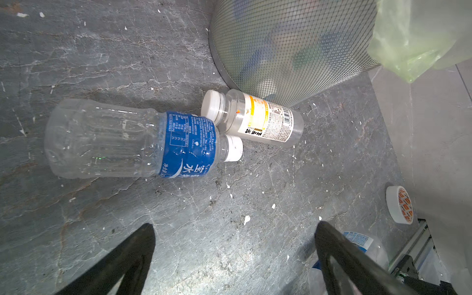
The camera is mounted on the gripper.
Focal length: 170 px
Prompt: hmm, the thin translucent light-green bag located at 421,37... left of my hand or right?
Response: right

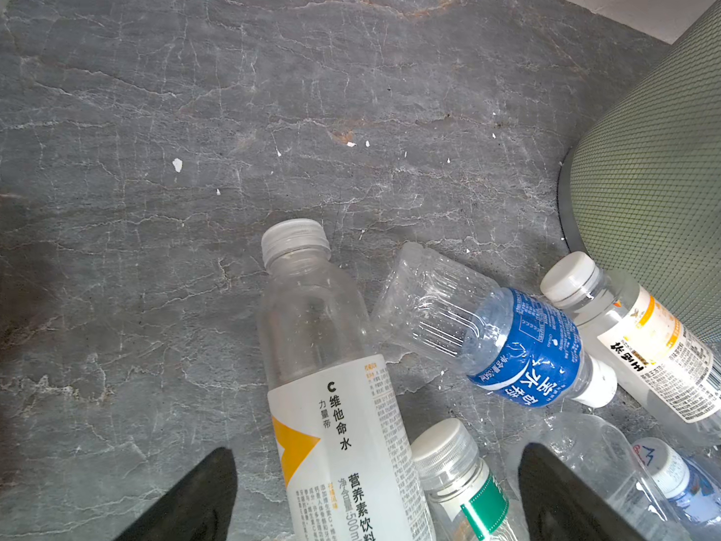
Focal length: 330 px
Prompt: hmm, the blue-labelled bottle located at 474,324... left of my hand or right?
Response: right

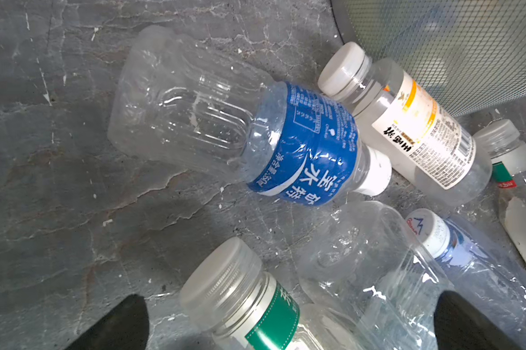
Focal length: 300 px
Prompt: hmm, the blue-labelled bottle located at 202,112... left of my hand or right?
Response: left

